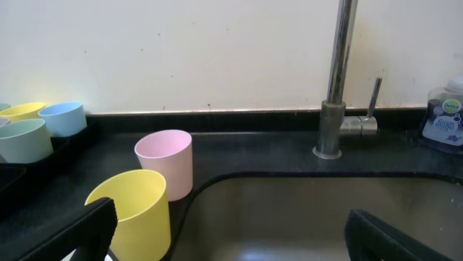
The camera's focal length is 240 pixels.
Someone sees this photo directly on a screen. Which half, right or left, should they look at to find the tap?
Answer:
Right.
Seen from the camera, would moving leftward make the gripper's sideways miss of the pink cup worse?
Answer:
No.
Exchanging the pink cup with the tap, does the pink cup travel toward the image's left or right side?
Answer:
Right.
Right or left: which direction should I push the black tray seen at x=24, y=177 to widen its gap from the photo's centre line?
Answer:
Left.
